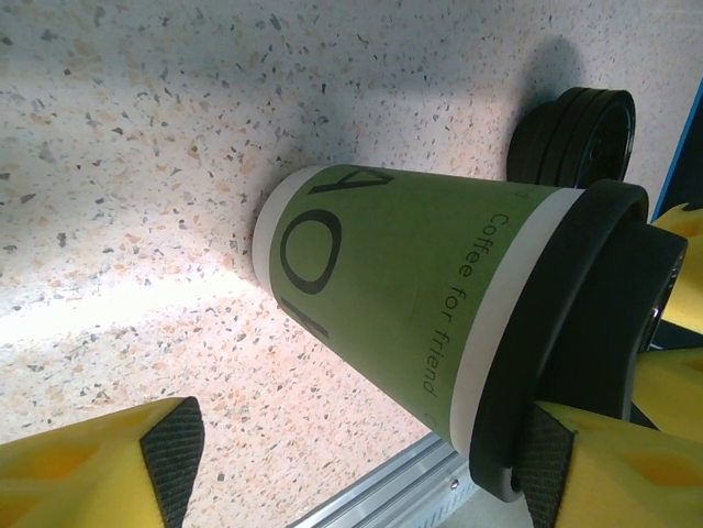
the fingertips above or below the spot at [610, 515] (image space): above
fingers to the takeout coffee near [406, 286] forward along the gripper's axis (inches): 1
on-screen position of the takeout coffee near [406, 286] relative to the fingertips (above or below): above
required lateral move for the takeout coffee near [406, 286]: right
